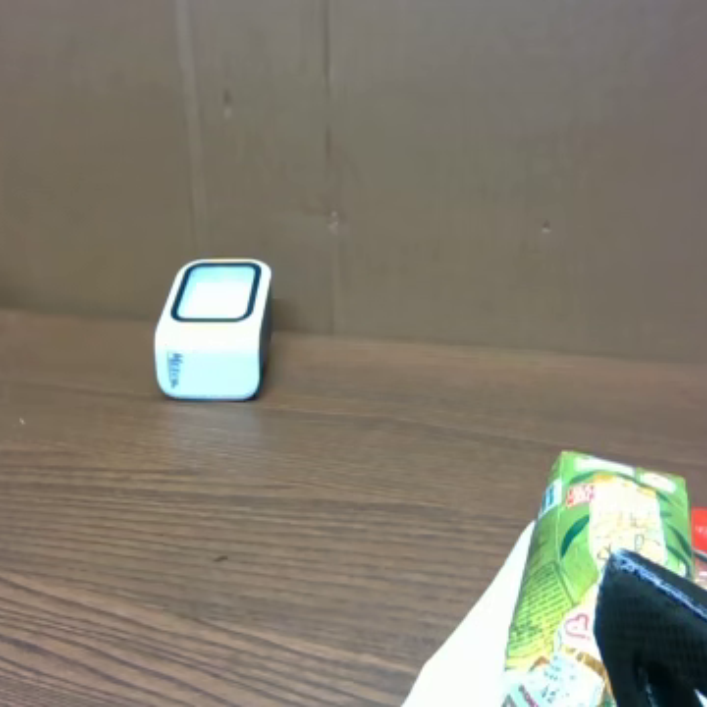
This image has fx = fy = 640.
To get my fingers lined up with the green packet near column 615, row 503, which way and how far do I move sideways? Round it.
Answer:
14 cm to the right, approximately.
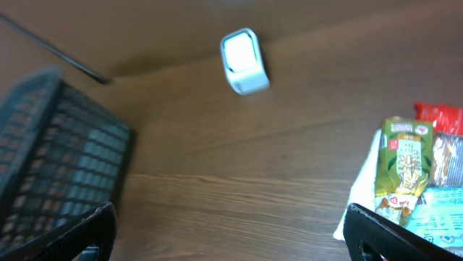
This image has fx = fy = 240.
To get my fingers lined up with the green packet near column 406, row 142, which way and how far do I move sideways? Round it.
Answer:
24 cm to the right, approximately.
